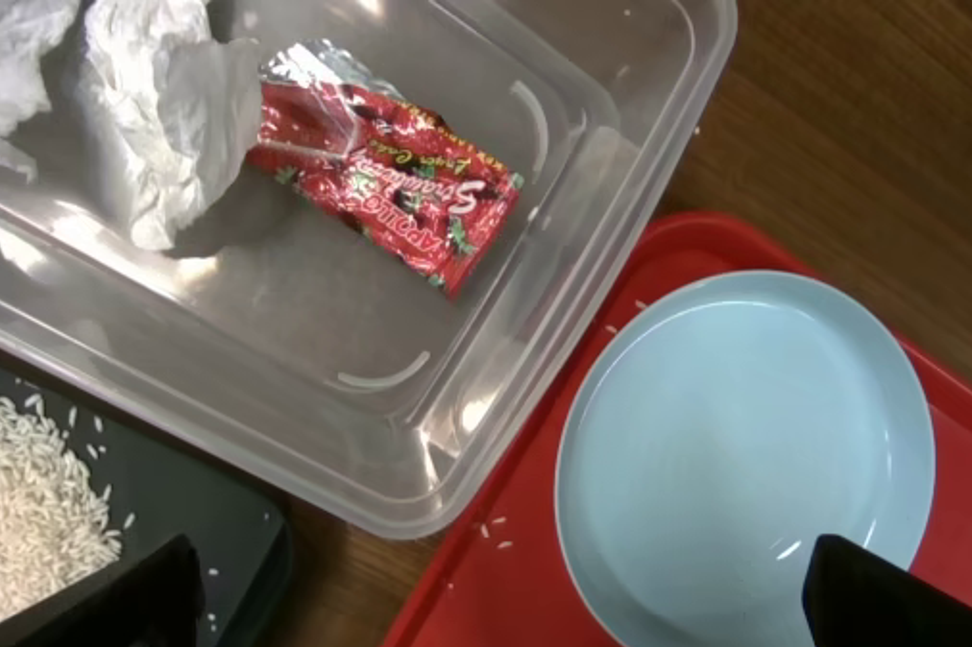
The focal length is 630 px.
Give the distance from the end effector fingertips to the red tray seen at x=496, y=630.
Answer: 21 centimetres
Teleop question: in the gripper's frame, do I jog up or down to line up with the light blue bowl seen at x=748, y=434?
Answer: down
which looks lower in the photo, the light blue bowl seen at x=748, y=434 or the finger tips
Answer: the finger tips
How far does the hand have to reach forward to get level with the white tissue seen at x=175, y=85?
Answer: 16 centimetres
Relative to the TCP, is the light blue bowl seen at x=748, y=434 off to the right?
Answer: yes
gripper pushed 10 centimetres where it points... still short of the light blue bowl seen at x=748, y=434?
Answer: yes
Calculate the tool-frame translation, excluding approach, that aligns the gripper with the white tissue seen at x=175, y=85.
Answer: left by 11 centimetres and up by 6 centimetres
